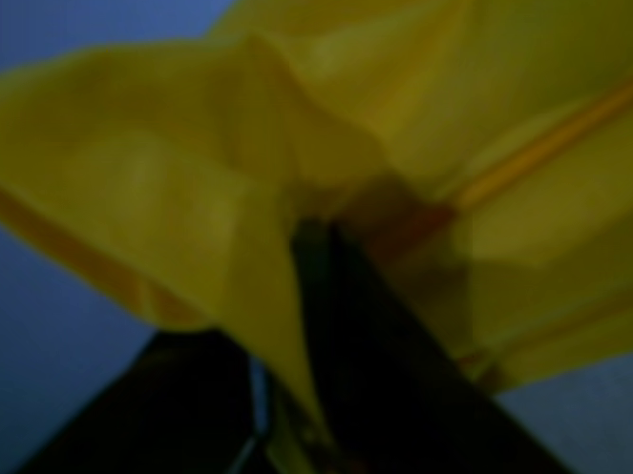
<question>Camera distance of pixel (38, 21)? No need to be exact.</question>
<answer>about 17 centimetres</answer>
<question>How far apart, point to point, are pixel (578, 401) and pixel (39, 44)? No need to be exact.</question>
<answer>about 21 centimetres</answer>
<question>How far is pixel (133, 28) away from pixel (38, 21)? No need to be exact.</question>
<answer>about 4 centimetres</answer>
<question>Has pixel (39, 44) got more than 9 centimetres of space between it and the camera? (Y/N)</question>
<answer>Y</answer>
